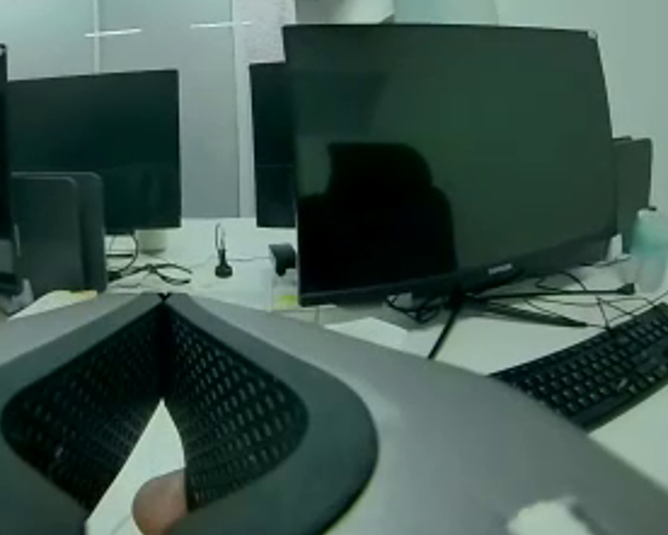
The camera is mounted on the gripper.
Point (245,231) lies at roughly 105.7 cm from the camera.
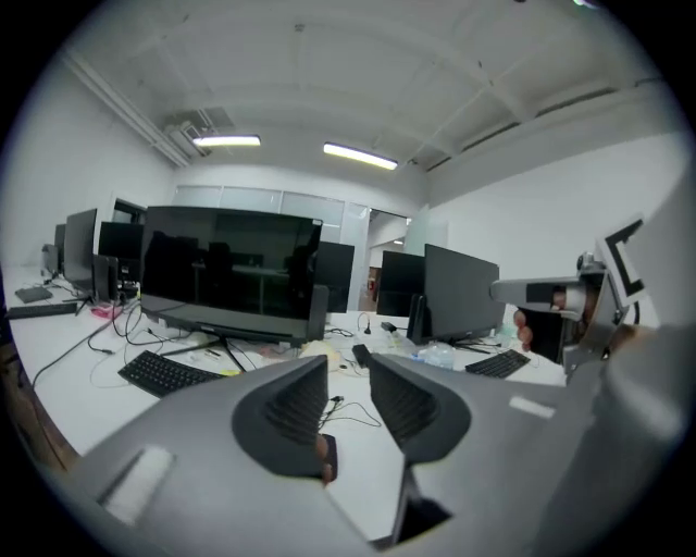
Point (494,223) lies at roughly 167.7 cm from the camera.
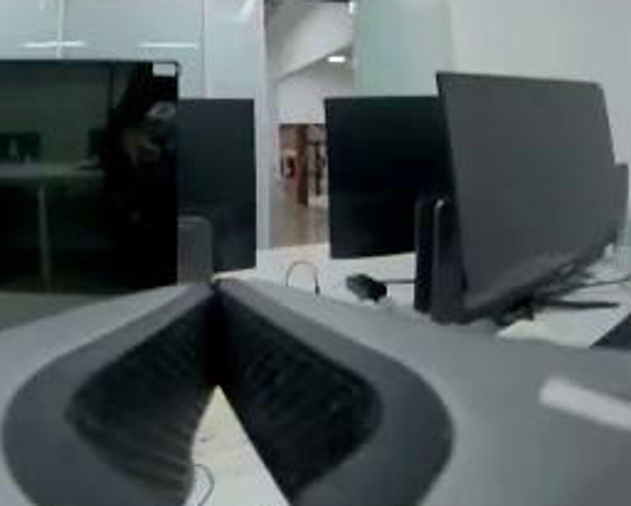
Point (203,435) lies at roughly 44.4 cm from the camera.
